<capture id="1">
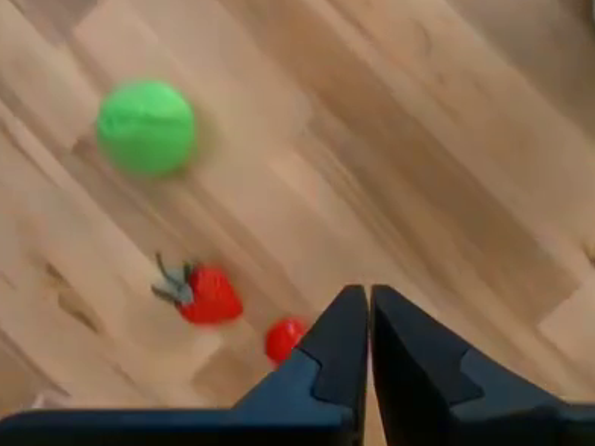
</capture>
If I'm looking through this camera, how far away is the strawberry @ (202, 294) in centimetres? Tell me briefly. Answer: 26.1 cm.
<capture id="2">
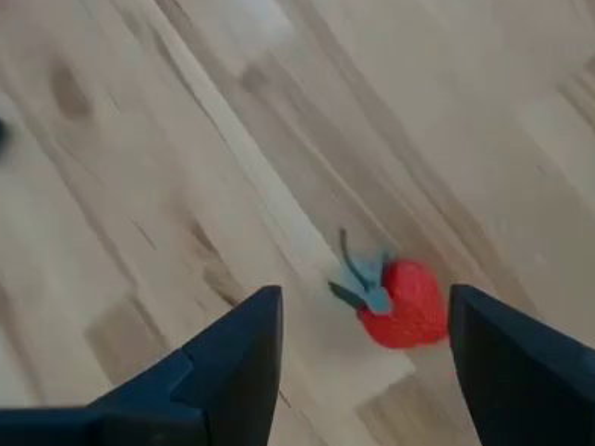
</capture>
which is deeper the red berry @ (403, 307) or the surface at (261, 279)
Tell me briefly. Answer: The surface at (261, 279) is the farther one.
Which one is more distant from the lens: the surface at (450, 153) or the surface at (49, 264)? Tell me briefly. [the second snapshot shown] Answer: The surface at (49, 264), it's more distant.
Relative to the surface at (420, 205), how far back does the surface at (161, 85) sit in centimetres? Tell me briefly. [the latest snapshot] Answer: Depth difference is 4.1 cm.
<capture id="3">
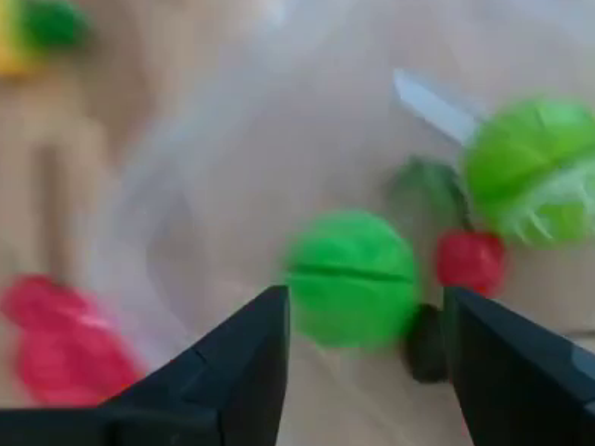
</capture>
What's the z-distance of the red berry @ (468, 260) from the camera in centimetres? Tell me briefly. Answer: Maybe 16.9 cm.
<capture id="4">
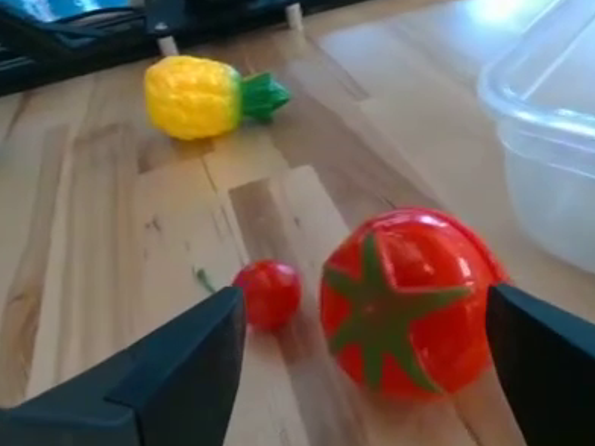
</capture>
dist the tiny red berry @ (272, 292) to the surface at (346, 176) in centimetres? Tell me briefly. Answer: I get 9.4 cm.
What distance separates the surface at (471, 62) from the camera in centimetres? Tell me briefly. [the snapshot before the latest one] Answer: 21.0 cm.
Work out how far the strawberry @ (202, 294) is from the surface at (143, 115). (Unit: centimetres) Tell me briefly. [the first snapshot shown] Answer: Roughly 9.5 cm in a straight line.
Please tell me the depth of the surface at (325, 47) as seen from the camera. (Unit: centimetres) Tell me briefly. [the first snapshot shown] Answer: It's roughly 27.6 cm from the lens.
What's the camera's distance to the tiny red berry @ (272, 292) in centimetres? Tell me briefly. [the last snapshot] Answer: Roughly 16.6 cm from the viewpoint.
